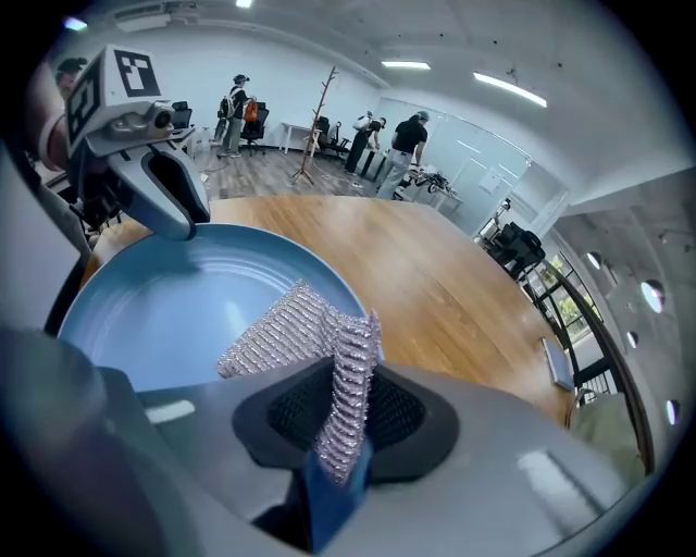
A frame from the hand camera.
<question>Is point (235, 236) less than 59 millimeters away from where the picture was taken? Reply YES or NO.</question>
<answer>NO</answer>
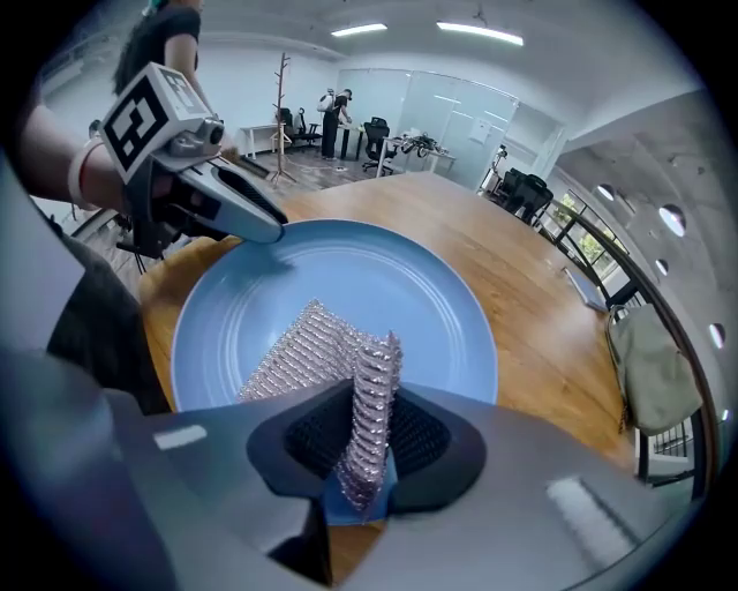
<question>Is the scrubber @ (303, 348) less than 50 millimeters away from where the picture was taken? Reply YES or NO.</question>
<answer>NO</answer>
